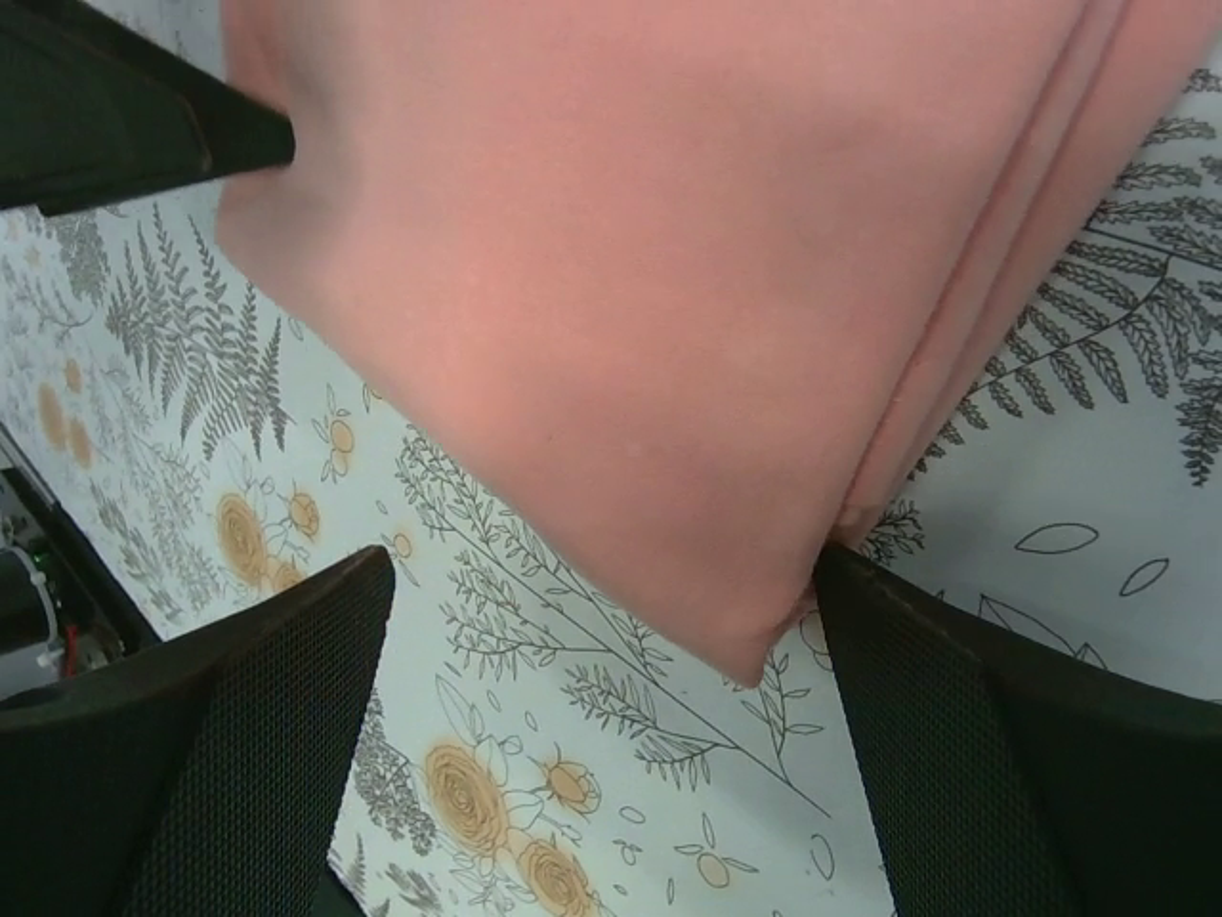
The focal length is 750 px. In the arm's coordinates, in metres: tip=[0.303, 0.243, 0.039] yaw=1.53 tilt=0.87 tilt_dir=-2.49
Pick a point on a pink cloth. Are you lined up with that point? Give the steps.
Pink cloth: at (669, 258)
Going straight down, the gripper lands at: (619, 556)
Gap right in the picture ≈ 0.009 m
Gap up in the picture ≈ 0.058 m
Picture right, in the arm's axes = (cos(yaw), sin(yaw)) = (cos(1.53), sin(1.53)) = (0.041, 0.999)
Picture up, in the arm's axes = (-sin(yaw), cos(yaw)) = (-0.999, 0.041)
Move = gap right × picture right + gap up × picture up = 0.009 × (0.041, 0.999) + 0.058 × (-0.999, 0.041) = (-0.058, 0.011) m
Goal = tip + move = (0.303, 0.243) + (-0.058, 0.011) = (0.245, 0.254) m
Distance to move = √((-0.058)² + 0.011²) = 0.059 m
Lined up (within 0.02 m)? 0.059 ≥ 0.02, so no
